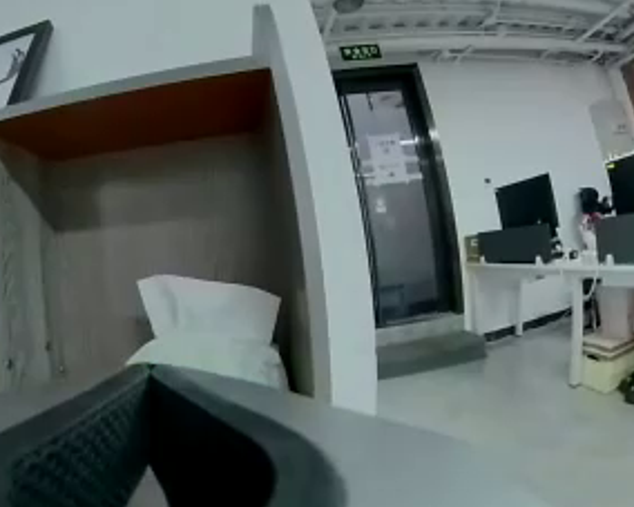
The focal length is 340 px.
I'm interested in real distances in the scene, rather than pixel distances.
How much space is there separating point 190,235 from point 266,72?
17.8 centimetres

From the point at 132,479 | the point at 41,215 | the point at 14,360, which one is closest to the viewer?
the point at 132,479

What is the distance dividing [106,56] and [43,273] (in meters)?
0.264

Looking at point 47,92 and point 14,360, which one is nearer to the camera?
point 14,360

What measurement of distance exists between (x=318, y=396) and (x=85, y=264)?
0.858ft

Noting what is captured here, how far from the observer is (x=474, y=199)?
10.572ft

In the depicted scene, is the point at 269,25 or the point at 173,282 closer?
the point at 269,25

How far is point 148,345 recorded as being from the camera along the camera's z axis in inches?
9.29

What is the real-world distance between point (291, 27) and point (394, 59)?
3353mm

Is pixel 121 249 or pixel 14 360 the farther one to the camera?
pixel 121 249

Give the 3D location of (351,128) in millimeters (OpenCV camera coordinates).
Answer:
(374, -1156, 3236)

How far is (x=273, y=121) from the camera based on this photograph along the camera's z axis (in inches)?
9.51

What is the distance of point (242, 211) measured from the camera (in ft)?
1.087

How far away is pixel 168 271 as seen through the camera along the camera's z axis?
316 mm

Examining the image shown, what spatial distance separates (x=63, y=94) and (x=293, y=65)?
0.808ft

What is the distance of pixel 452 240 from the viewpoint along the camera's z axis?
3.315 m

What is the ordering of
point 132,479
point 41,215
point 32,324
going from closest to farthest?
point 132,479 → point 32,324 → point 41,215

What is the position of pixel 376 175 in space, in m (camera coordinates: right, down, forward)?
(0.567, -0.706, 3.283)

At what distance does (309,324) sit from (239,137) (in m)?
0.209

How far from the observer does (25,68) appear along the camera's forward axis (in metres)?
0.234

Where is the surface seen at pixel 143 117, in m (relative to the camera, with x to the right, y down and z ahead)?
(-0.134, -0.112, 0.235)

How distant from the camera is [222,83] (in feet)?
0.701

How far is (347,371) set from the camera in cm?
35.2
